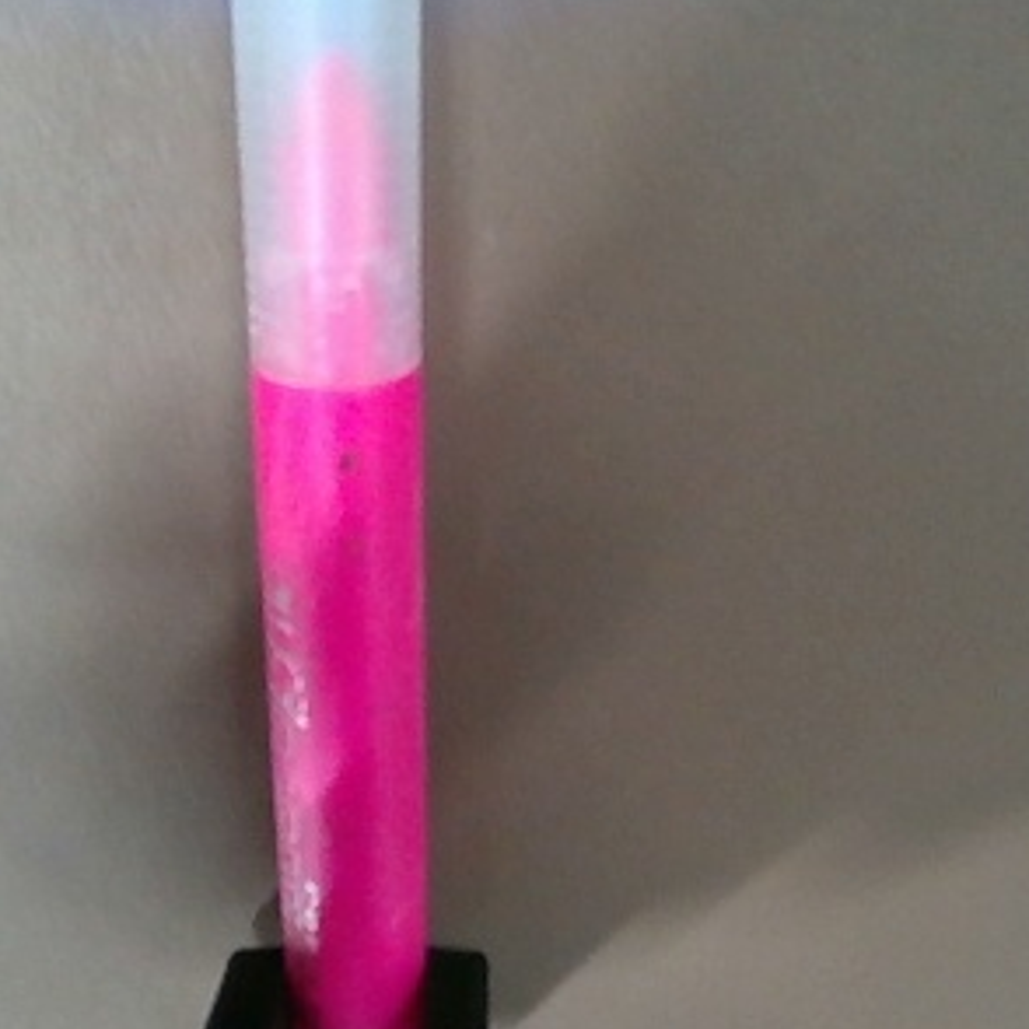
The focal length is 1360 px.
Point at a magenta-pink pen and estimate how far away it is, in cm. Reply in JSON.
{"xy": [323, 5], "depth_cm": 10.3}
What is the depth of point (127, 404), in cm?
13.1
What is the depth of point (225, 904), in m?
0.158
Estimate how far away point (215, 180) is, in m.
0.122
